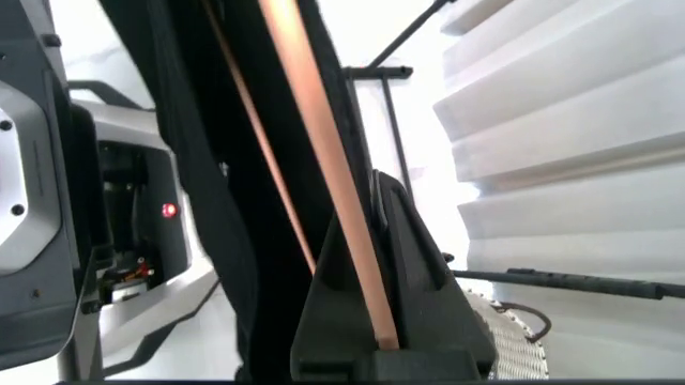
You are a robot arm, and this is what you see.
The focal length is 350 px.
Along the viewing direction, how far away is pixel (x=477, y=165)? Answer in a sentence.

Pixel (x=477, y=165) sits 120.5 cm from the camera.

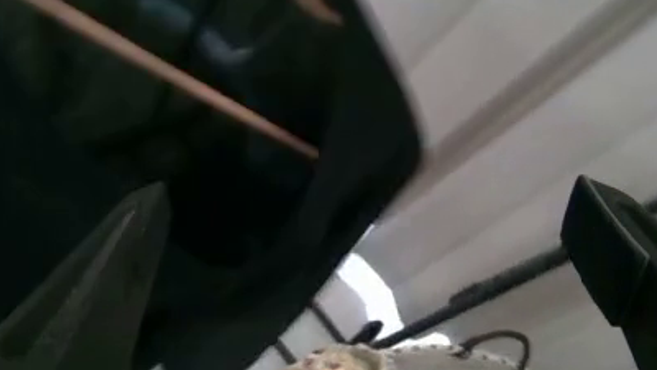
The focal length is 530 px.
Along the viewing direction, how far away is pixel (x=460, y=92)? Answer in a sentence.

Pixel (x=460, y=92) sits 108.5 cm from the camera.

